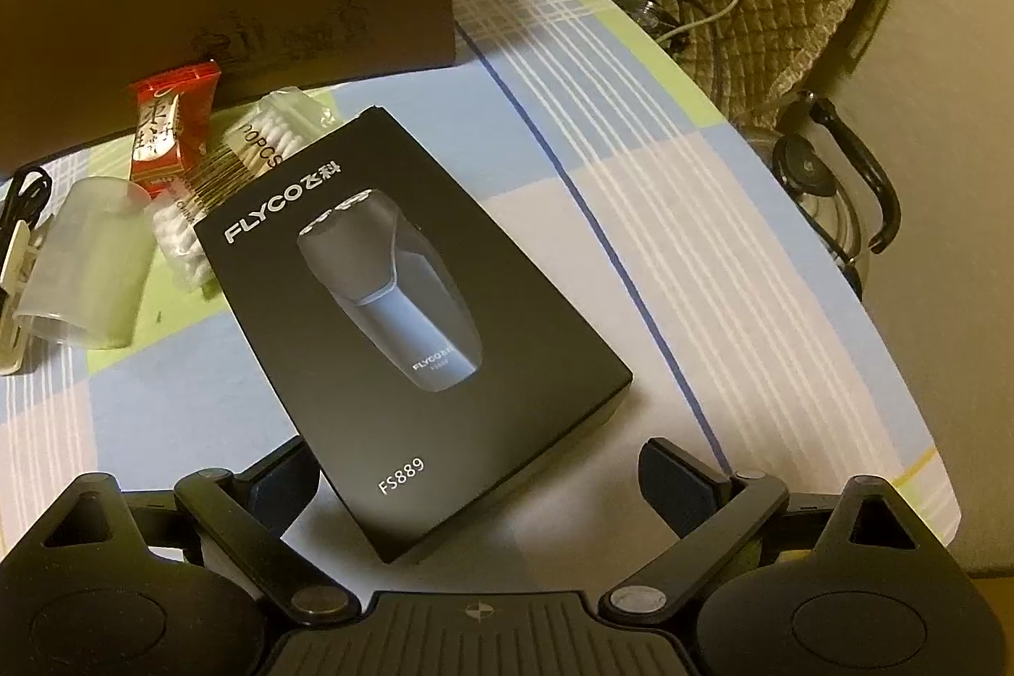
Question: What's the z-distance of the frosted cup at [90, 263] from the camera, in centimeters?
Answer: Around 18.8 cm.

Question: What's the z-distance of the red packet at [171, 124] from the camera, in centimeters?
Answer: Around 20.4 cm.

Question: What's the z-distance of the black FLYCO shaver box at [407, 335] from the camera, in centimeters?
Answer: Around 13.2 cm.

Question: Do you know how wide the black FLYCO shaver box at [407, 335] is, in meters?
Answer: Close to 0.073 m.

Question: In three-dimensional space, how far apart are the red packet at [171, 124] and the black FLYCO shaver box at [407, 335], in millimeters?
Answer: Around 168 mm.

